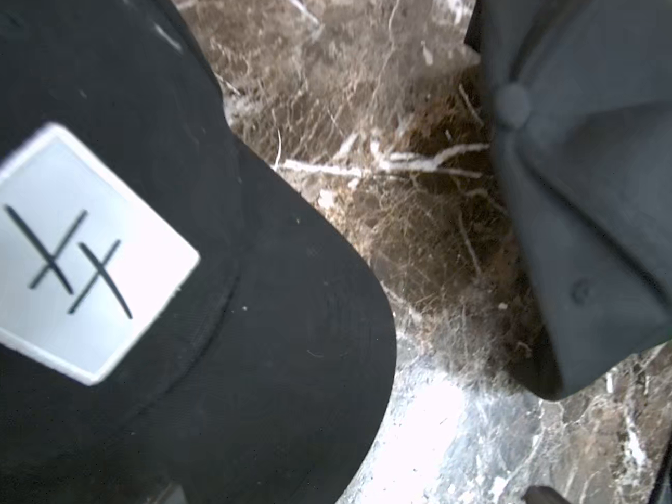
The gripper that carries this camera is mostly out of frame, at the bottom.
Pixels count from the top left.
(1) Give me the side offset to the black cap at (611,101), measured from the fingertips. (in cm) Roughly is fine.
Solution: Right by 10 cm.
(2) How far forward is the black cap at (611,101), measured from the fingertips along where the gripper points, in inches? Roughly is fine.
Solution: 3 in.
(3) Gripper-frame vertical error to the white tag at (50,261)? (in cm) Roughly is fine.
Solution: Up by 5 cm.
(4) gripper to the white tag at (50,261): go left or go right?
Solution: Left.
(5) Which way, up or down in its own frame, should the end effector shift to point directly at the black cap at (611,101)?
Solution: Up.
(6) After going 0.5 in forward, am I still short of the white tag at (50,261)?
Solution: Yes.
